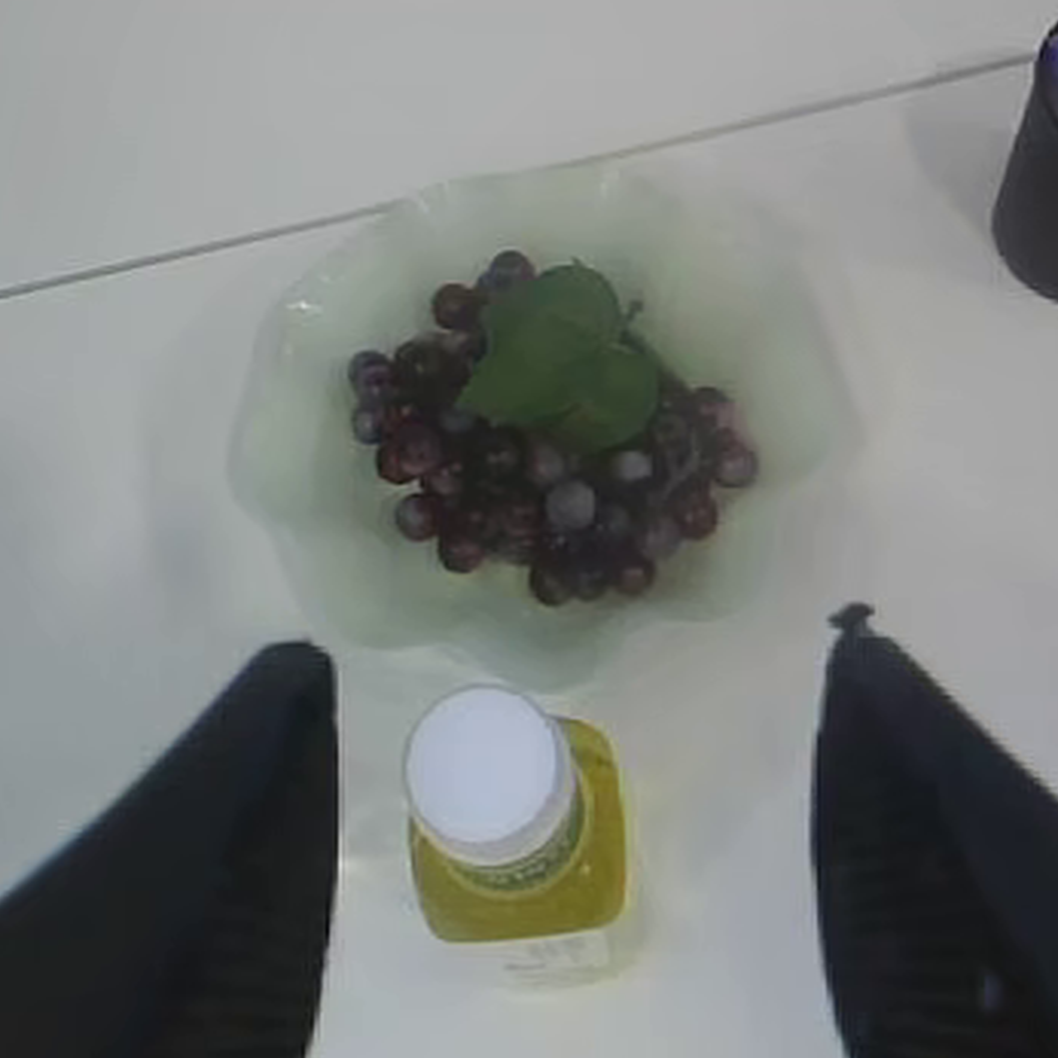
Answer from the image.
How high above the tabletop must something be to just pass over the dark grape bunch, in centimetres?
~6.0 cm
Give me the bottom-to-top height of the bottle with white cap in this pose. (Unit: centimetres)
~20.1 cm
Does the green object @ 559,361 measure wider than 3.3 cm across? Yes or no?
yes
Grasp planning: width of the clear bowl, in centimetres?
~24.5 cm
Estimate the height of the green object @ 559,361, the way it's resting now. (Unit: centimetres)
~7.9 cm
